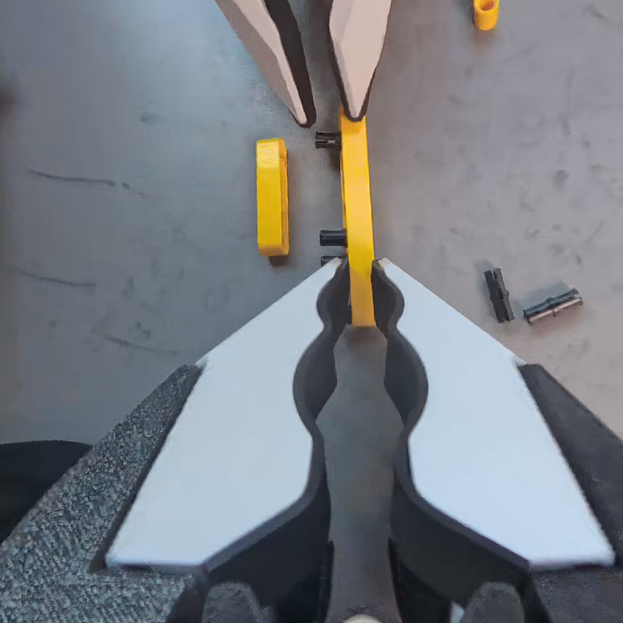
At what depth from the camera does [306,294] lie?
11.7 cm

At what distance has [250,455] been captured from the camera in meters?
0.078

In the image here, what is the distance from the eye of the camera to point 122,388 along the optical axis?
0.587ft

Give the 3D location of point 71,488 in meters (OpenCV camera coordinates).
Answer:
(-0.033, 0.025, 0.076)

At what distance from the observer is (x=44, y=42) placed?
21.2 cm

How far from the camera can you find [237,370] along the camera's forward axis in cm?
9.6

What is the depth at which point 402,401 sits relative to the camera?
109mm

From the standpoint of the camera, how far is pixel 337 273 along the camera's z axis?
0.126 metres

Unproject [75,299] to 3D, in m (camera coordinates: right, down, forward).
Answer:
(-0.081, -0.004, 0.190)

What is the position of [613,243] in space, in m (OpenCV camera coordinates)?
(0.089, -0.020, 0.141)

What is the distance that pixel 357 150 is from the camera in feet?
0.527

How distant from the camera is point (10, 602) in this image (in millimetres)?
63
